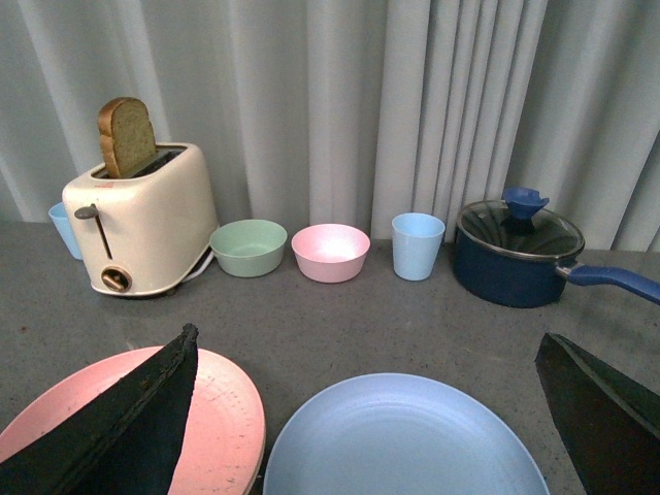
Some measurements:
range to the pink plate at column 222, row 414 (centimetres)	39.8
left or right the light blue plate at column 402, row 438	right
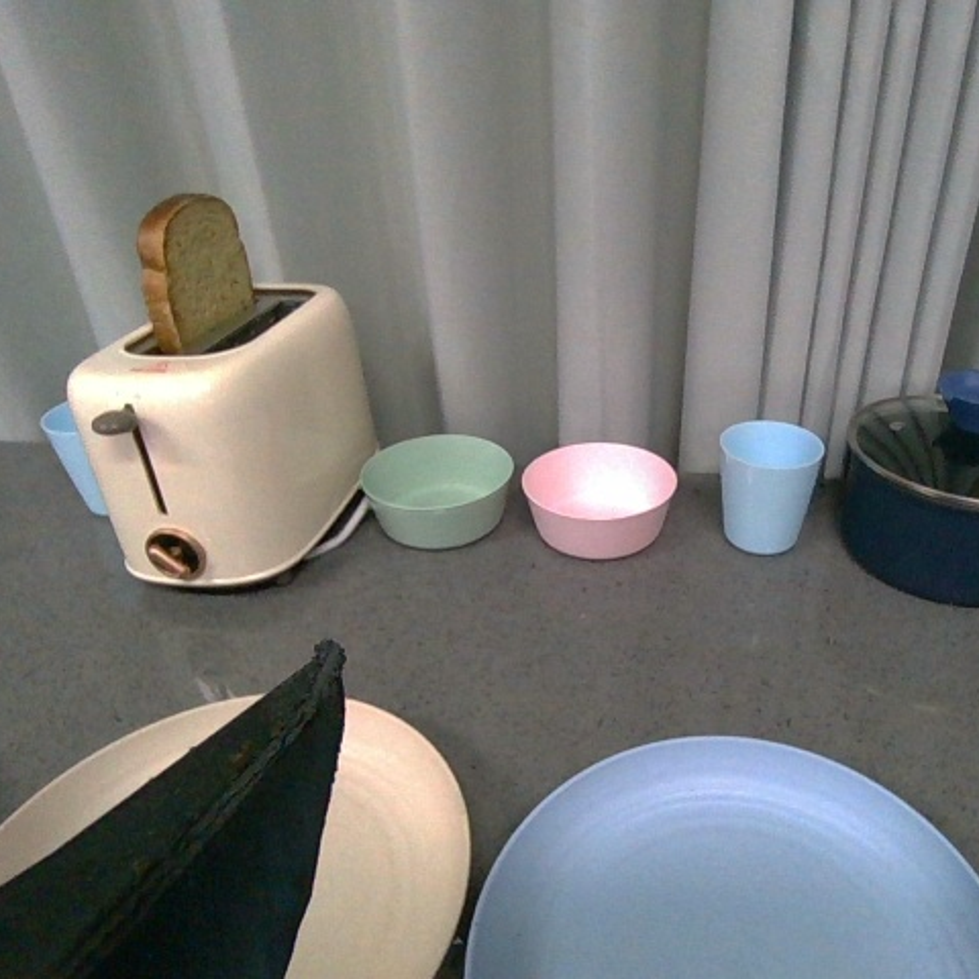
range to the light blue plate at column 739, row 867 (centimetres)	38.4
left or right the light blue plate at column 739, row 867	right
